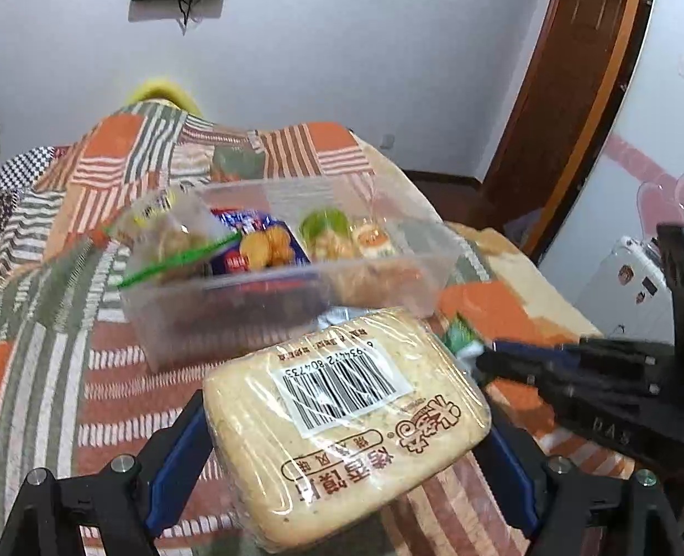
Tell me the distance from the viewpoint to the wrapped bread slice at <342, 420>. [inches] 3 inches
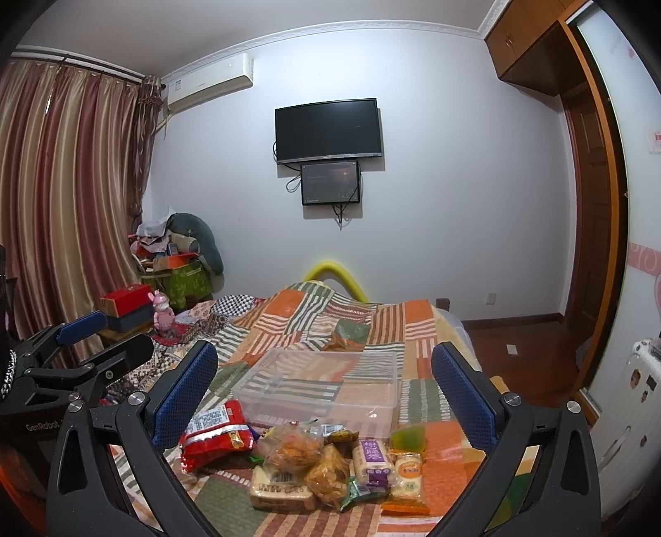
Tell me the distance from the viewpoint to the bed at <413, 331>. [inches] 30 inches
